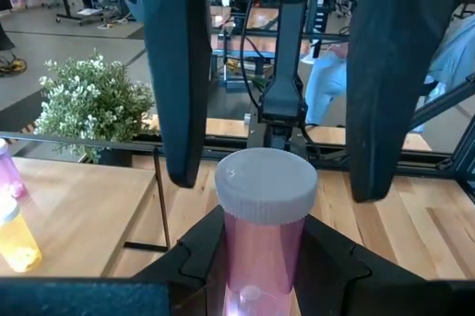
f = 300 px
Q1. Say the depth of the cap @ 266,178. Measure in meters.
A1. 0.081 m

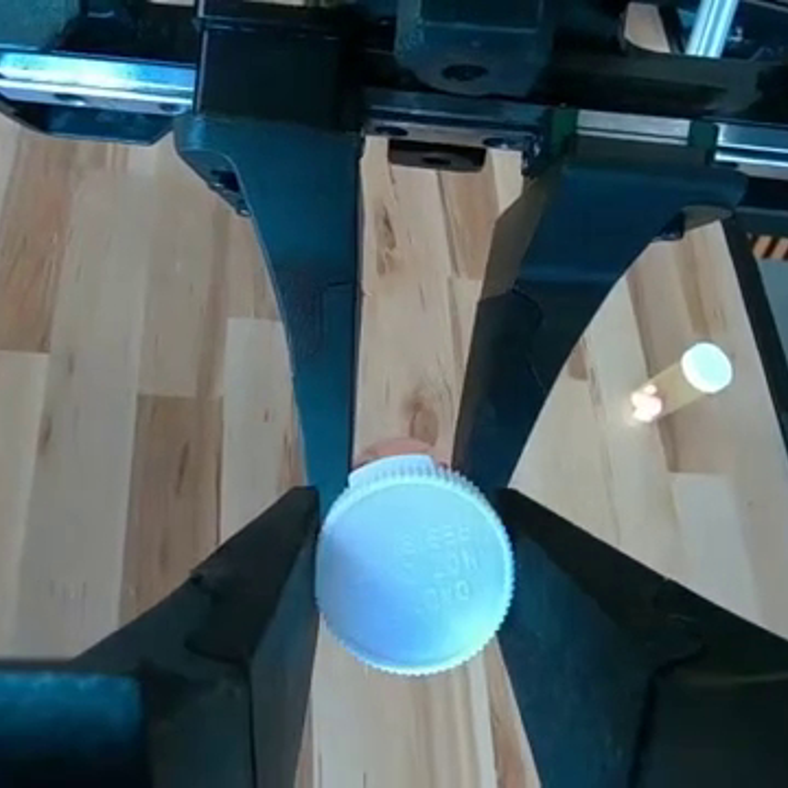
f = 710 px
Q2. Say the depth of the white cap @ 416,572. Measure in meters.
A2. 0.091 m

